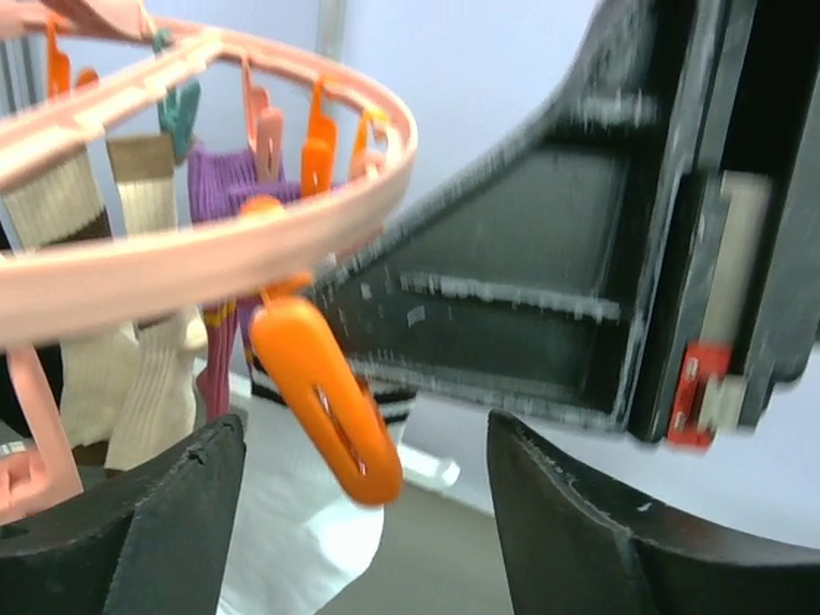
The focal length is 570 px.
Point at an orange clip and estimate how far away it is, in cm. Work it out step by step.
Position in the image: (318, 393)
Opposite edges: (292, 412), (357, 380)
Size in pixels = √((357 - 292)² + (412 - 380)²) = 72 px
Real size ≈ 1.6 cm
Depth = focal length · real size / size in pixels = 570 · 1.6 / 72 = 12.7 cm
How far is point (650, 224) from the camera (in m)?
0.104
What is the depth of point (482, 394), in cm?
11.9
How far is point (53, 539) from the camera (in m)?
0.070
